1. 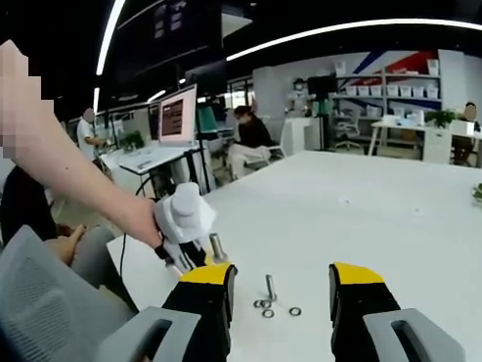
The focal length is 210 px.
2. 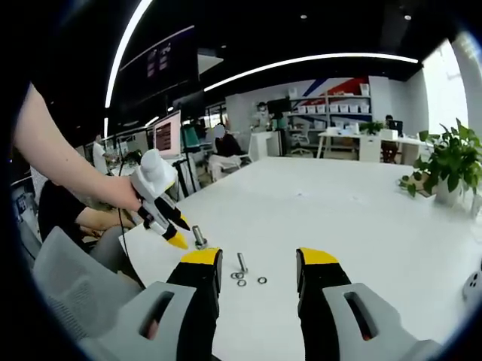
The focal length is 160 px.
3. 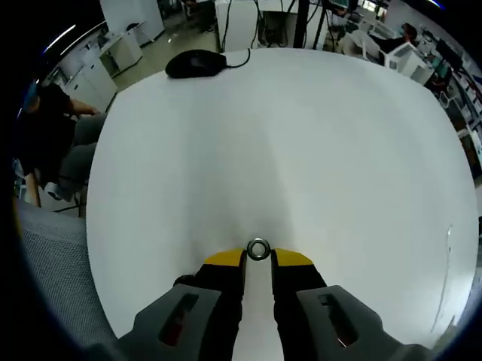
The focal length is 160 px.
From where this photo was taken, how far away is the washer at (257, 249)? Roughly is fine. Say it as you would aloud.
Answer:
Twelve centimetres
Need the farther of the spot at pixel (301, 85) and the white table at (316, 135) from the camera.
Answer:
The spot at pixel (301, 85)
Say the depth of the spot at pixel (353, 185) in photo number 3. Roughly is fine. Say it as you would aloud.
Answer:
Fourteen centimetres
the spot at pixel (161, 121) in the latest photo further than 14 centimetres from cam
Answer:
Yes
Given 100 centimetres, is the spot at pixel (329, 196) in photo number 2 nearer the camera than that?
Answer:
Yes
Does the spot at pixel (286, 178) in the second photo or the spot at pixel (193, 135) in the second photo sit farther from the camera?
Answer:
The spot at pixel (193, 135) in the second photo
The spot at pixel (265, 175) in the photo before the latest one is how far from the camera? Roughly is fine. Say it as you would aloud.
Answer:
Eighty-eight centimetres
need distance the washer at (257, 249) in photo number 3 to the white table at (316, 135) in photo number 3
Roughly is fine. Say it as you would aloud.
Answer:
Thirteen centimetres
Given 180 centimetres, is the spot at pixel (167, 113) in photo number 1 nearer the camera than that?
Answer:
Yes
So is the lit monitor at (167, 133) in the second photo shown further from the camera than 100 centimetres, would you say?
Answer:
No
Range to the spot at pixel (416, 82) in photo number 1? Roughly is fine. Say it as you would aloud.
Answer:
Three hundred twenty centimetres
